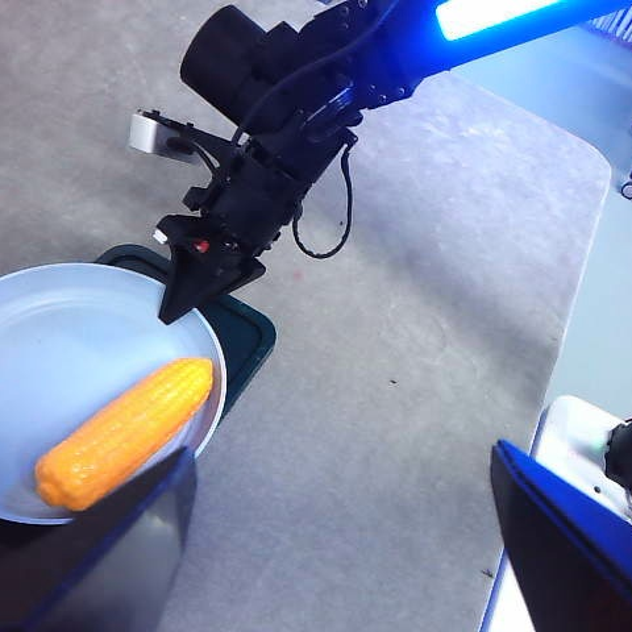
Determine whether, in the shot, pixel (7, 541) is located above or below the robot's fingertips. In the shot, pixel (7, 541) is below the robot's fingertips.
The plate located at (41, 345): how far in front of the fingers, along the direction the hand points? 30.7 cm from the fingertips.
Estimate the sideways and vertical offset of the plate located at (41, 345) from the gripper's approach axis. Move 22.8 cm left and 10.6 cm down.
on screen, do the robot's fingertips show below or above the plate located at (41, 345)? The robot's fingertips appear below the plate located at (41, 345) in the picture.
